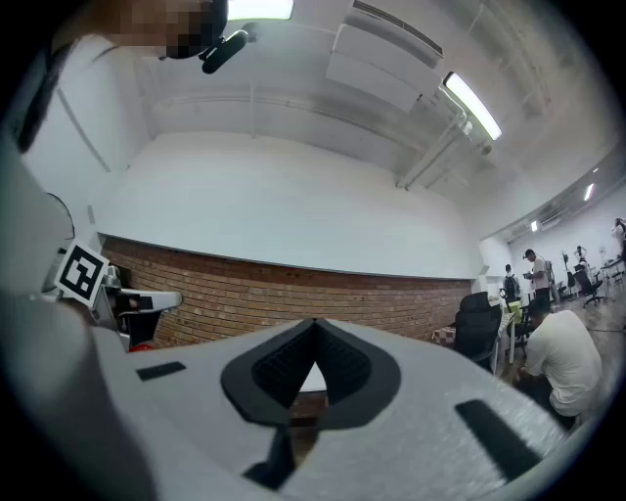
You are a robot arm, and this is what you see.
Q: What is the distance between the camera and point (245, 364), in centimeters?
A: Measured from the camera, point (245, 364) is 5.0 cm away.
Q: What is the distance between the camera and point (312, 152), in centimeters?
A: Measured from the camera, point (312, 152) is 174.3 cm away.
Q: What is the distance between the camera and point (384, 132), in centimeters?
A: Measured from the camera, point (384, 132) is 156.1 cm away.
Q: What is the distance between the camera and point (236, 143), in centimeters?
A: Measured from the camera, point (236, 143) is 150.4 cm away.
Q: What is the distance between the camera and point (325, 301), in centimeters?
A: Measured from the camera, point (325, 301) is 125.3 cm away.
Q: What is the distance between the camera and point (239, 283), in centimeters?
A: Measured from the camera, point (239, 283) is 113.1 cm away.
